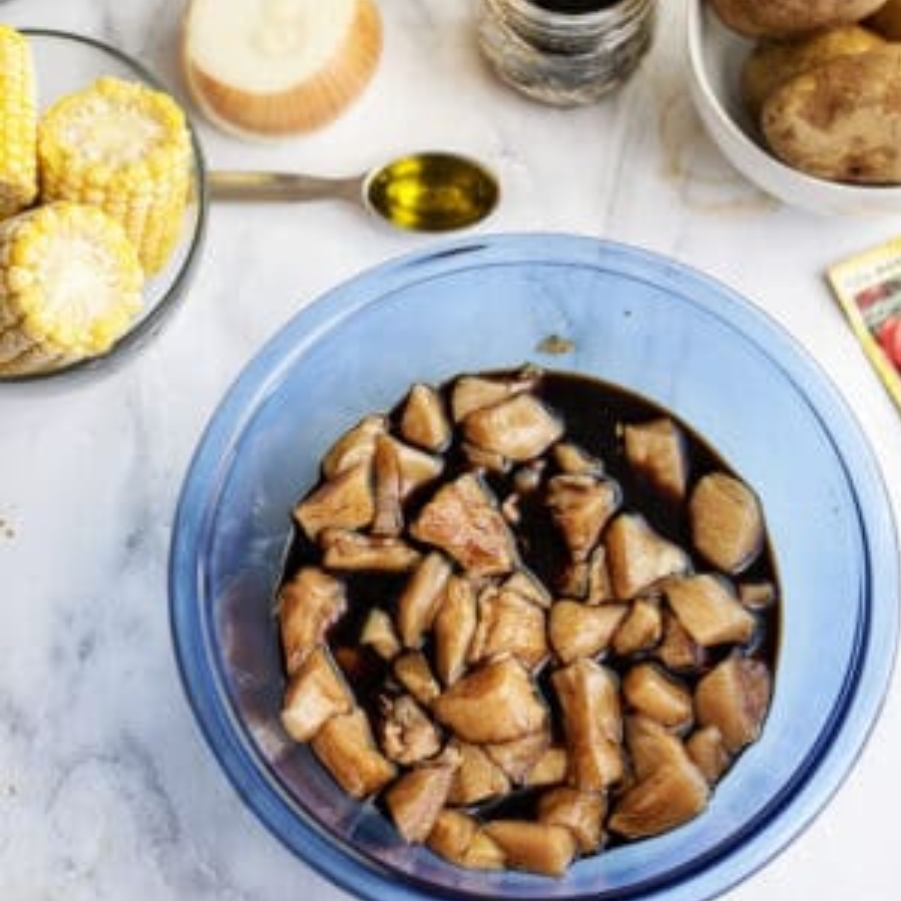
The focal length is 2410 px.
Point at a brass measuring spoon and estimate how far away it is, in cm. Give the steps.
Location: (381, 190)
Edge pixels: (211, 184), (498, 193)
Apparent size = √((498 − 211)² + (193 − 184)²) = 287 px
Physical size ≈ 11.5 cm
Distance = focal length × physical size / apparent size = 2410 × 11.5 / 287 = 96.6 cm
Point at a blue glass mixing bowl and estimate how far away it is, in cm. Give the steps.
Location: (639, 357)
Edge pixels: (184, 507), (896, 603)
Apparent size = √((896 − 184)² + (603 − 507)²) = 718 px
Physical size ≈ 27.0 cm
Distance = focal length × physical size / apparent size = 2410 × 27.0 / 718 = 90.6 cm
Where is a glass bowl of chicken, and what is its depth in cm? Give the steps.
Location: (537, 588)
Edge pixels: (178, 546), (896, 630)
Apparent size = √((896 − 178)² + (630 − 546)²) = 723 px
Physical size ≈ 26.7 cm
Distance = focal length × physical size / apparent size = 2410 × 26.7 / 723 = 89.0 cm
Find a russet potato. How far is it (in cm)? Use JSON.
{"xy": [878, 118], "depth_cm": 88.8}
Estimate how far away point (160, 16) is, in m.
0.996
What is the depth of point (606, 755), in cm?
86.1
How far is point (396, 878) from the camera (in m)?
0.842
